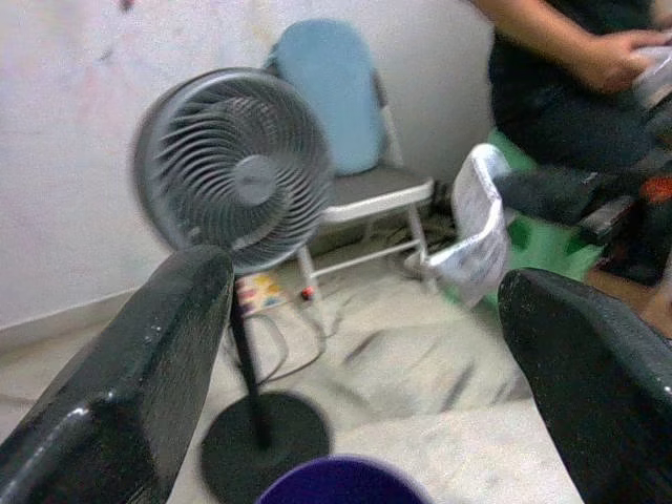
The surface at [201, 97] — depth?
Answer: 48.1 cm
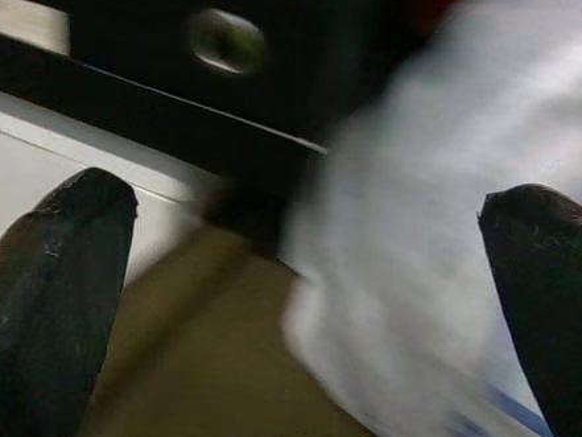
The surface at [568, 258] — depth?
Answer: 7.8 cm
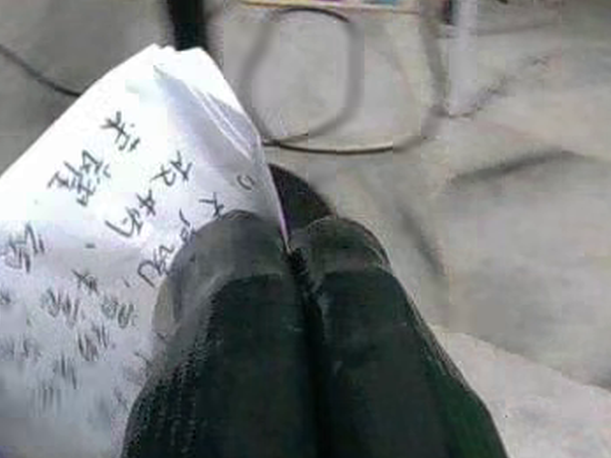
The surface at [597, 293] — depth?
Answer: 82.0 cm
